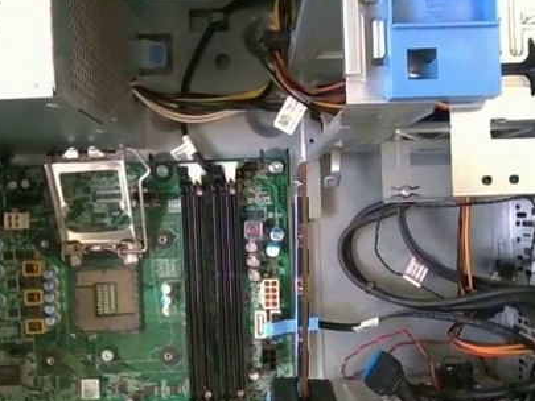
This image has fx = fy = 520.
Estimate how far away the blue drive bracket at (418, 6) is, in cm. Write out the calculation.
True span ≈ 4.4 cm
Edges: (367, 8), (497, 4)
Span in pixels = √((497 - 367)² + (8 - 4)²) = 130 px
Distance from the camera = focal length × true span / span in pixels = 520 × 4.4 / 130 = 17.6 cm
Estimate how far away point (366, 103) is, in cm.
18.9
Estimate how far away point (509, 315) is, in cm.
35.4
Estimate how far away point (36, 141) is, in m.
0.29
